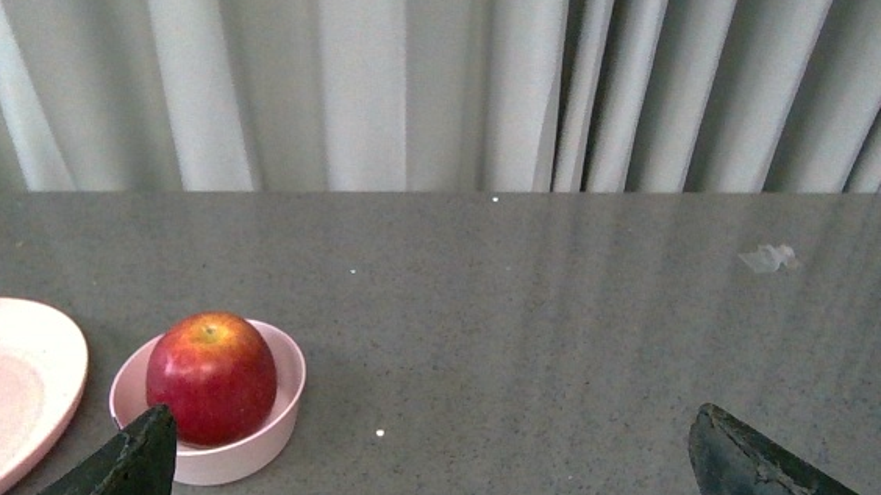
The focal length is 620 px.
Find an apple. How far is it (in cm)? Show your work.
Location: (213, 369)
Endpoints: (168, 331), (259, 427)
Apparent size = √((259 - 168)² + (427 - 331)²) = 132 px
True size ≈ 8.0 cm
Depth = focal length × true size / apparent size = 620 × 8.0 / 132 = 37.6 cm
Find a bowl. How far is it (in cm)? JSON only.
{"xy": [202, 466], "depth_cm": 35.1}
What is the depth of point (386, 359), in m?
0.469
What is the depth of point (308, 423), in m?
0.414
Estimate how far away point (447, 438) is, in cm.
40.4
